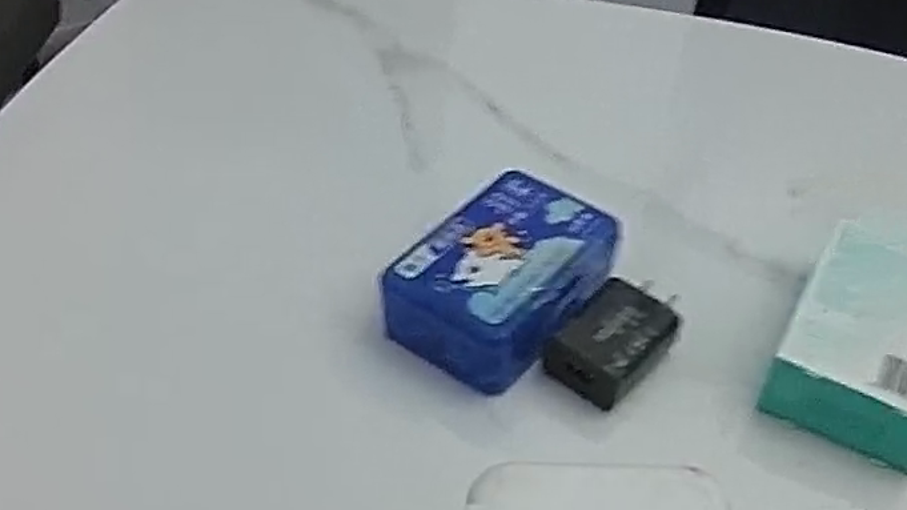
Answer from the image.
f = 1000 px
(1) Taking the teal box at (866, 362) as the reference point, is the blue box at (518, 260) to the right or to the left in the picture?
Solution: left
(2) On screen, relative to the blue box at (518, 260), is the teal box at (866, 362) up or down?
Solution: down
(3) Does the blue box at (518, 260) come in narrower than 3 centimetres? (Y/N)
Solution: N
